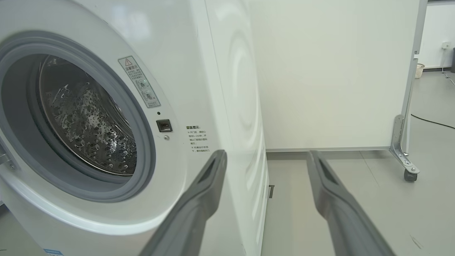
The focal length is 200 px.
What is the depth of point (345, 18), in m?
0.743
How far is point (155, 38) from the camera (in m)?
0.267
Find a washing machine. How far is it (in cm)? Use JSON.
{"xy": [126, 93], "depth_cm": 32.3}
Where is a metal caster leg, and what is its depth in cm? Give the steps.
Pixel: (411, 172)
Opposite edges: (394, 123), (410, 181)
Size in the image = √((410 − 394)² + (181 − 123)²) = 60 px
Physical size ≈ 26.5 cm
Depth = focal length × physical size ÷ size in the image = 200 × 26.5 ÷ 60 = 88.3 cm
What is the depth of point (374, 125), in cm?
92.1
